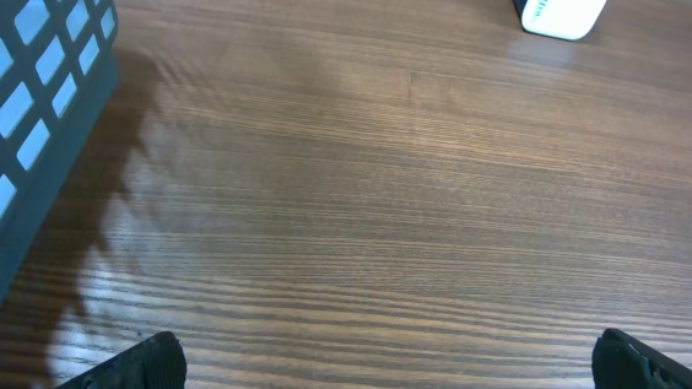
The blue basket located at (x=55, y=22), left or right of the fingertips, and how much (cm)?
Left by 16.4cm.
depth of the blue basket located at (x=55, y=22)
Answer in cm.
19.4cm.
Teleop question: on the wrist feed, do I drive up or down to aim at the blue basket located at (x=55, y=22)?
Up.
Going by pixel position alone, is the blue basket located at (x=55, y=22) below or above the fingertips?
Above.
